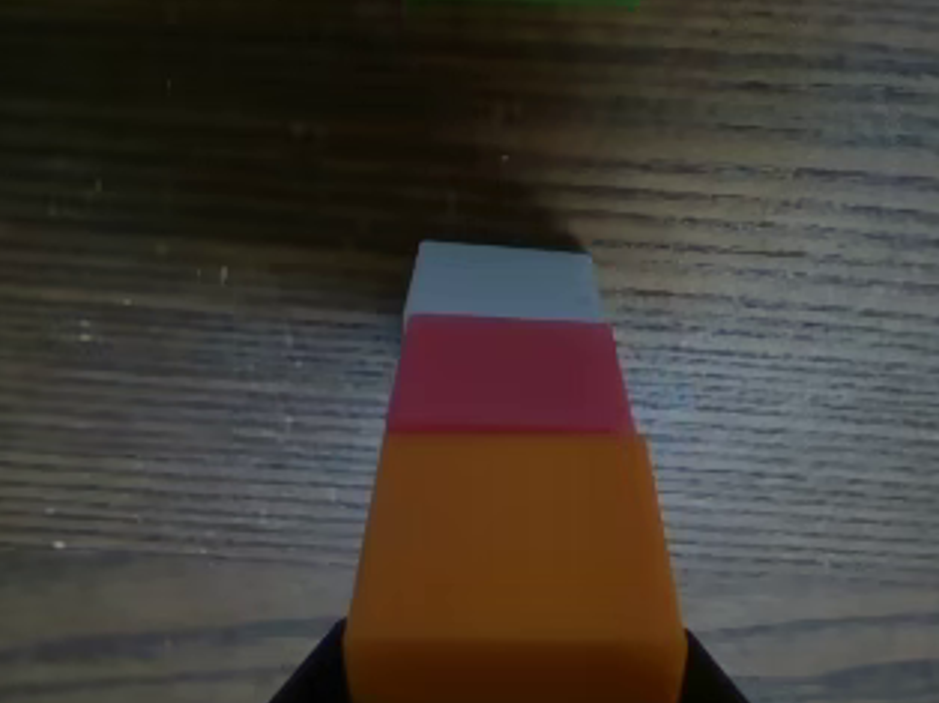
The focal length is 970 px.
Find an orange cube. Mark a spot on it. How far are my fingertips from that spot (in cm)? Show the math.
Where the fingertips would meet: pixel (501, 684), depth ≈ 9.6 cm
Orange cube: pixel (515, 638), depth ≈ 7.5 cm
Forward = object depth − fingertip depth = 7.5 − 9.6 = -2.1 cm
Right of the fingertips ≈ 0.1 cm
Down from the fingertips ≈ -1.1 cm
Total distance = √(forward² + right² + down²) = √((-2.1)² + 0.1² + (-1.1)²) = 2.4 cm
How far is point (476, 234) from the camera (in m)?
0.144
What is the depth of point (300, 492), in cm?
16.2
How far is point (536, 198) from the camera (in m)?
0.142
